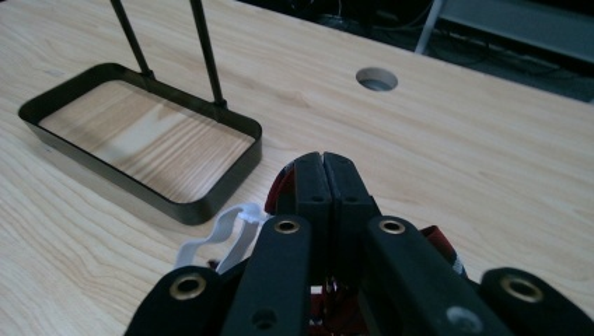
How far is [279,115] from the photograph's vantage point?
1.015ft

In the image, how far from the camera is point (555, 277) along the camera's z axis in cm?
21.2

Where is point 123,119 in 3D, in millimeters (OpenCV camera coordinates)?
(-162, -45, 284)

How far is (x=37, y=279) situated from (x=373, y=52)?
0.403 metres

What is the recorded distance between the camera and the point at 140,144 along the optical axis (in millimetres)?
265

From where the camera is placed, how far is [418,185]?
25.9cm

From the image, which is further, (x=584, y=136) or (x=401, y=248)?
(x=584, y=136)

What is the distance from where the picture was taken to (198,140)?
269mm

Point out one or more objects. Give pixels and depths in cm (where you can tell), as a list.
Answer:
- red cloth (278, 191)
- tray (174, 203): 20.3 cm
- white strap (226, 235): 22.1 cm

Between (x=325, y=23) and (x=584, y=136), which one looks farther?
(x=325, y=23)

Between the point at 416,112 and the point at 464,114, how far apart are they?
5.2cm

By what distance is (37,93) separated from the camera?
32.0 centimetres

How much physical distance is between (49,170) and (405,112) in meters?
0.335

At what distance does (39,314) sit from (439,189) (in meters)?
0.295

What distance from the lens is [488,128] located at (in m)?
0.311

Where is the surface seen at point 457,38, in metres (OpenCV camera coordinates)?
(0.937, -0.753, 1.760)

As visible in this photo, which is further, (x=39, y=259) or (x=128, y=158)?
(x=128, y=158)

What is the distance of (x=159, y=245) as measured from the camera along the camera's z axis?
0.215m
